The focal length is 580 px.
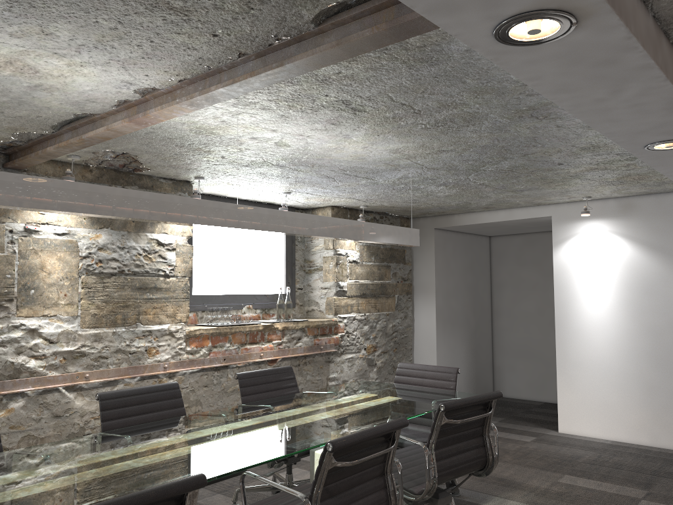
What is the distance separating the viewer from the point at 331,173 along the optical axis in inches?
159

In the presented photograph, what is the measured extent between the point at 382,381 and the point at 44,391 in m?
3.40

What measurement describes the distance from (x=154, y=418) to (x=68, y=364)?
86 cm

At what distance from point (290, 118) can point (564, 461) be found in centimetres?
351

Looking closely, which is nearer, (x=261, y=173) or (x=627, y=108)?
(x=627, y=108)

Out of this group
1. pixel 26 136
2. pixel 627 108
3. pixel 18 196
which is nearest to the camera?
pixel 18 196

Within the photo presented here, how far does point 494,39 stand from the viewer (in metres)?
1.57

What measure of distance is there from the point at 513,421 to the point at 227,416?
153 inches

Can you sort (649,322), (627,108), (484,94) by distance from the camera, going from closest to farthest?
(627,108)
(484,94)
(649,322)

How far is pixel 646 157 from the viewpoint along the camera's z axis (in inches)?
118

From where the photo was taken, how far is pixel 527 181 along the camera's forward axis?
439cm

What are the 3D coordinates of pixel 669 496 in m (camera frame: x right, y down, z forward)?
(2.15, 1.57, 3.76)

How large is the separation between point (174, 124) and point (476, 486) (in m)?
3.03

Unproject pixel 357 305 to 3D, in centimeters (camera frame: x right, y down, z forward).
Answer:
(20, 52, 576)

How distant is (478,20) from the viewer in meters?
1.46

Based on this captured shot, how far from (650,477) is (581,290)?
1.75 metres

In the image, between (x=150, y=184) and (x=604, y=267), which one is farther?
(x=604, y=267)

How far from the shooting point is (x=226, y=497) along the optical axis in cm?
380

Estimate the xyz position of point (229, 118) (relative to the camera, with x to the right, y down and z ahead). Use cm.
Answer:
(-50, -63, 274)

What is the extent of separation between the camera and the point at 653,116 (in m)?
2.29

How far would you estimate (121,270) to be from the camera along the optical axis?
386 cm

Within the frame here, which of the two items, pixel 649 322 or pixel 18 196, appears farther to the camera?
pixel 649 322

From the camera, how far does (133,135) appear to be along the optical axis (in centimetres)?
303
